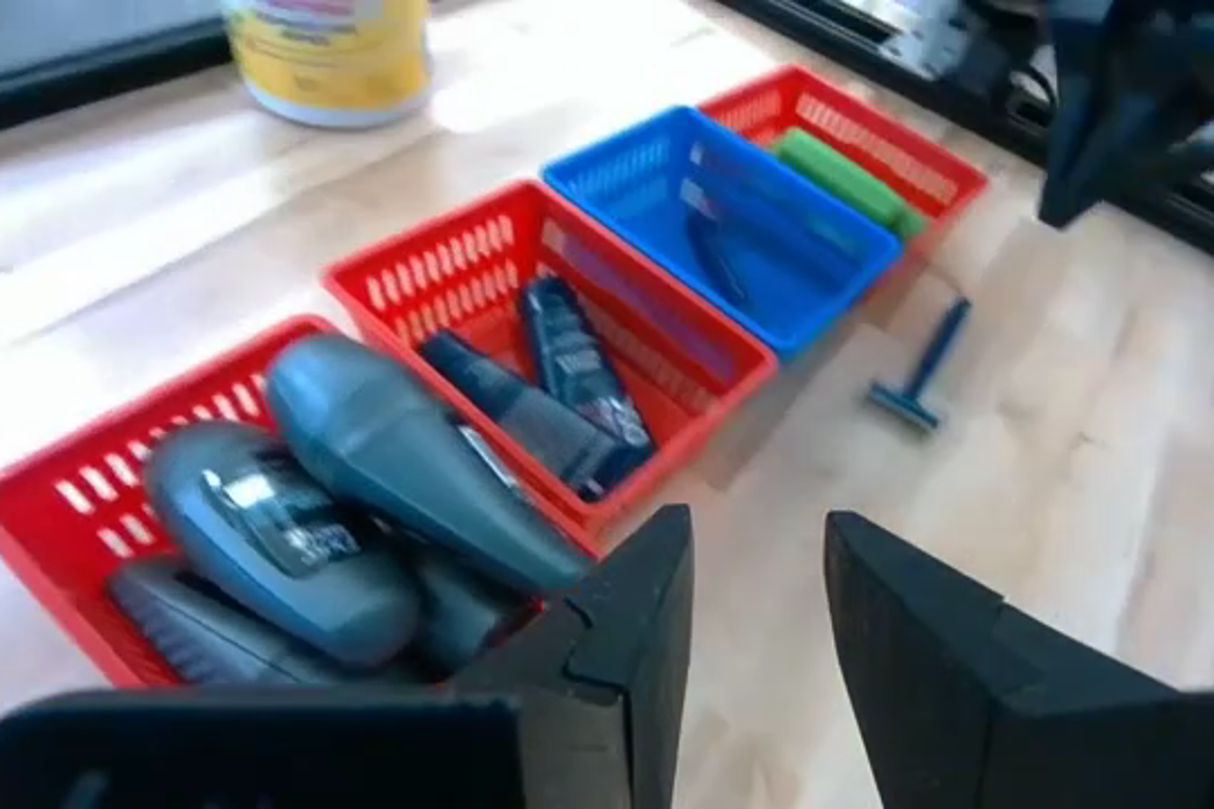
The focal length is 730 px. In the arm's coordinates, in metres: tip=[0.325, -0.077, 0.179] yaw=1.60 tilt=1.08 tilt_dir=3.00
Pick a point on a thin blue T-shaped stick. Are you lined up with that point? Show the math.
Thin blue T-shaped stick: pixel (925, 369)
Going straight down, the gripper lands at: (569, 796)
Error right in the picture ≈ 0.178 m
Error up in the picture ≈ 0.234 m
Picture right, in the arm's axes = (cos(yaw), sin(yaw)) = (cos(1.60), sin(1.60)) = (-0.029, 1.000)
Picture up, in the arm's axes = (-sin(yaw), cos(yaw)) = (-1.000, -0.029)
Move = error right · picture right + error up · picture up = 0.178 · (-0.029, 1.000) + 0.234 · (-1.000, -0.029) = (-0.239, 0.171) m
New position = tip + move = (0.325, -0.077) + (-0.239, 0.171) = (0.086, 0.094) m
Distance to move = √((-0.239)² + 0.171²) = 0.294 m
Lined up (within 0.02 m)? 0.294 ≥ 0.02, so no
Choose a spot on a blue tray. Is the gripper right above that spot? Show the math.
Blue tray: pixel (722, 214)
Going straight down, the gripper lands at: (569, 796)
Error right in the picture ≈ 0.050 m
Error up in the picture ≈ 0.304 m
Picture right, in the arm's axes = (cos(yaw), sin(yaw)) = (cos(1.60), sin(1.60)) = (-0.029, 1.000)
Picture up, in the arm's axes = (-sin(yaw), cos(yaw)) = (-1.000, -0.029)
Move = error right · picture right + error up · picture up = 0.050 · (-0.029, 1.000) + 0.304 · (-1.000, -0.029) = (-0.305, 0.041) m
New position = tip + move = (0.325, -0.077) + (-0.305, 0.041) = (0.020, -0.036) m
Distance to move = √((-0.305)² + 0.041²) = 0.308 m
Lined up (within 0.02 m)? 0.308 ≥ 0.02, so no
